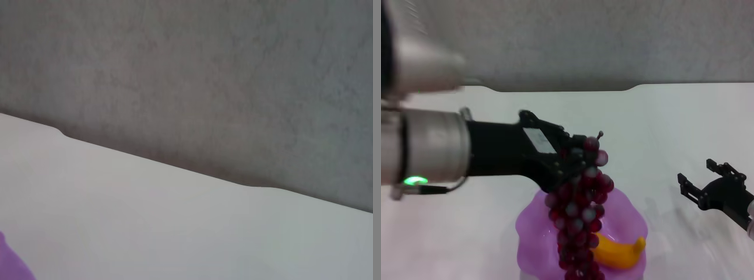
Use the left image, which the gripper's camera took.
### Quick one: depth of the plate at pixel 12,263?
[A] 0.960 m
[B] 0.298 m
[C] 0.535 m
B

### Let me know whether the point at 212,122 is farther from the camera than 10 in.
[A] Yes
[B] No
A

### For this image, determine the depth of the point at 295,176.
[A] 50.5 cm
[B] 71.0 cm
A

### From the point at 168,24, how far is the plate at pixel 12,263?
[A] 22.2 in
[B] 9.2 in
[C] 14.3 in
C

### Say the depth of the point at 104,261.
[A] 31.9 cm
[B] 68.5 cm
A

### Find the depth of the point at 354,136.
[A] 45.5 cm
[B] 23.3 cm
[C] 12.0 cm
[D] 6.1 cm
A

